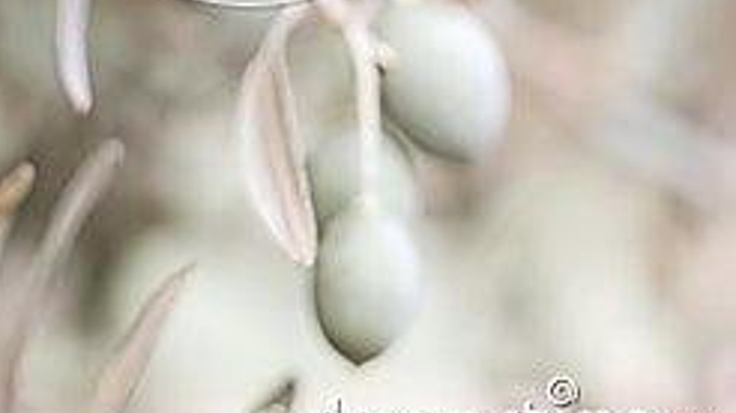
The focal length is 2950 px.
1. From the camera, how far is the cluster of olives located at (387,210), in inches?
14.6 inches
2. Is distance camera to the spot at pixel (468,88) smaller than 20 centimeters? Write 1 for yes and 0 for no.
0
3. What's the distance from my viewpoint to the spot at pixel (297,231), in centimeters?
35.4 centimeters
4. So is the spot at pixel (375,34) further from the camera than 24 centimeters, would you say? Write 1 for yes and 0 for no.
1
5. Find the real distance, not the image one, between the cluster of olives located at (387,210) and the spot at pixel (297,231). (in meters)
0.021 meters
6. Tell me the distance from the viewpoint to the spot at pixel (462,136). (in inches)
14.6 inches
